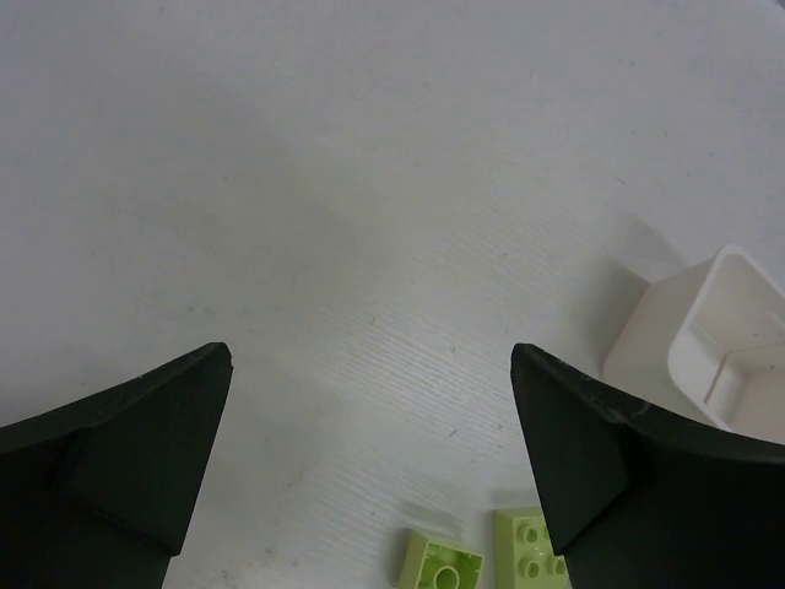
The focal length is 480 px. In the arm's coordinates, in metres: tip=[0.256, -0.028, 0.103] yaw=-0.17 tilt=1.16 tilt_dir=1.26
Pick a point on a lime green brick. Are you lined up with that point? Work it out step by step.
Lime green brick: pixel (528, 563)
Where the gripper would land if it went straight down: (323, 380)
Offset right in the image ≈ 0.099 m
Offset up in the image ≈ -0.088 m
Image right, in the arm's axes = (cos(yaw), sin(yaw)) = (cos(-0.17), sin(-0.17)) = (0.986, -0.169)
Image up, in the arm's axes = (-sin(yaw), cos(yaw)) = (0.169, 0.986)
Move = offset right × image right + offset up × image up = 0.099 × (0.986, -0.169) + (-0.088) × (0.169, 0.986) = (0.083, -0.103) m
Goal = tip + move = (0.256, -0.028) + (0.083, -0.103) = (0.339, -0.131) m
Length of the move = √(0.083² + (-0.103)²) = 0.132 m
Lined up (within 0.02 m)? 0.132 ≥ 0.02, so no
